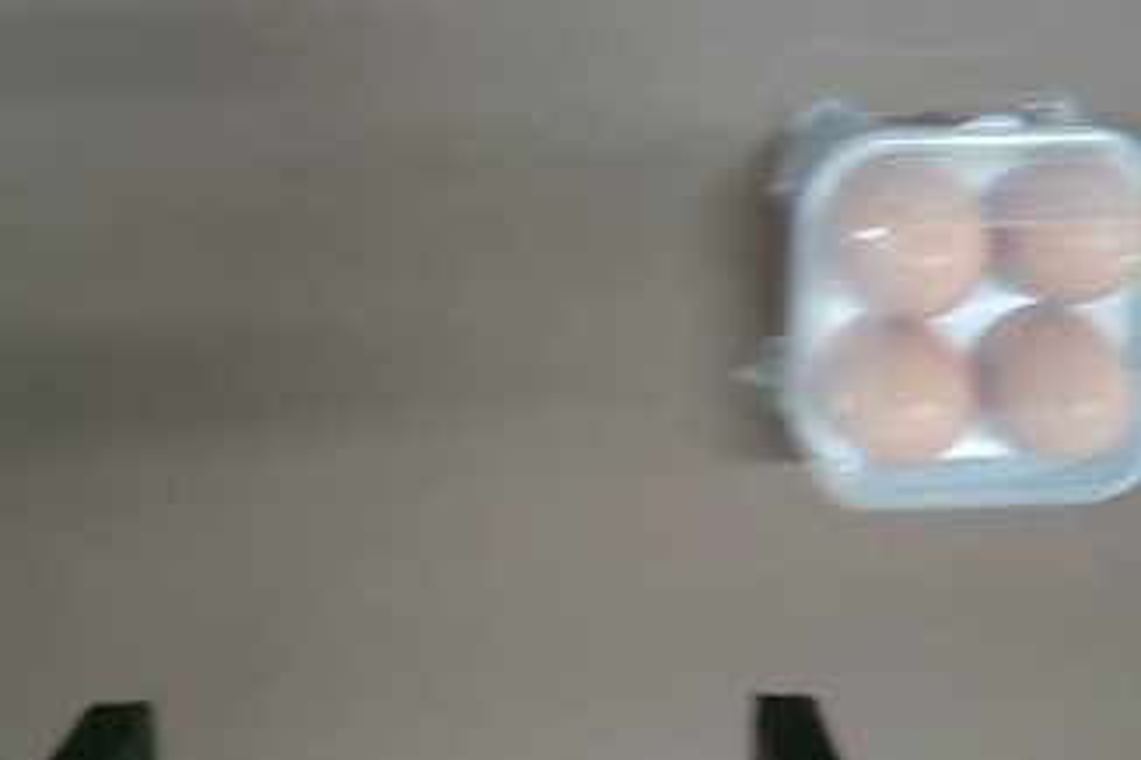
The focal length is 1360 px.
From the look of it, the egg at pixel column 1058, row 383 is 367 mm from the camera.
The estimated width of the egg at pixel column 1058, row 383 is 45 mm.
